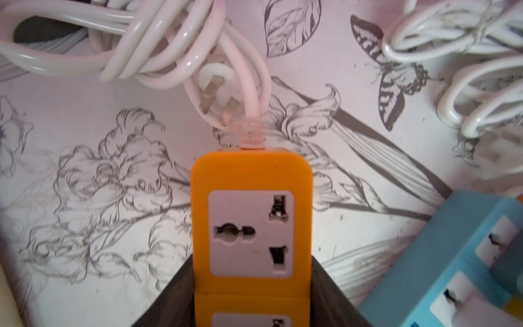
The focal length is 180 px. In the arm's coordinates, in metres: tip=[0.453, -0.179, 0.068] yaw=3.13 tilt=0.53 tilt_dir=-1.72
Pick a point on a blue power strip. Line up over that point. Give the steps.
Blue power strip: pixel (440, 254)
Going straight down, the gripper lands at: (253, 263)
Offset right in the image ~ 0.139 m
Offset up in the image ~ -0.012 m, ignoring height (the point only appears above the landing spot because of the viewpoint)
Image right, in the arm's axes = (cos(yaw), sin(yaw)) = (cos(3.13), sin(3.13)) = (-1.000, 0.012)
Image up, in the arm's axes = (-sin(yaw), cos(yaw)) = (-0.012, -1.000)
Move = offset right * image right + offset up * image up = 0.139 * (-1.000, 0.012) + (-0.012) * (-0.012, -1.000) = (-0.139, 0.014) m
New position = tip + move = (0.453, -0.179) + (-0.139, 0.014) = (0.314, -0.165) m
Distance to move = sqrt((-0.139)**2 + 0.014**2) = 0.140 m
Lined up already (within 0.02 m)? 0.140 >= 0.02, so no
